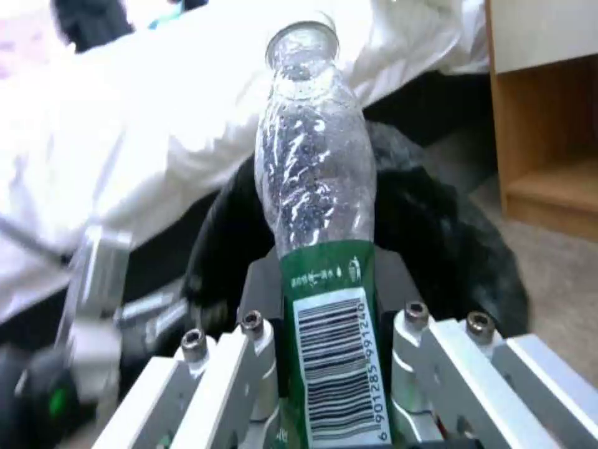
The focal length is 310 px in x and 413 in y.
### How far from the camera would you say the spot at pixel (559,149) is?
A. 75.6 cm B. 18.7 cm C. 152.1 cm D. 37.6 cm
A

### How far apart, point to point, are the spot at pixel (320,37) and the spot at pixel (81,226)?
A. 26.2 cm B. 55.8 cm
B

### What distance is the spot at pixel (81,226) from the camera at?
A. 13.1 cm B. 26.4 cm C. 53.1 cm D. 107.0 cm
C

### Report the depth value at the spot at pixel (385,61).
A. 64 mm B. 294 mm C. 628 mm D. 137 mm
C

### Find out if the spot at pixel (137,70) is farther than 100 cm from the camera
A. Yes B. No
B

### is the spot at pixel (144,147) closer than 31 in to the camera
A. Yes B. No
A

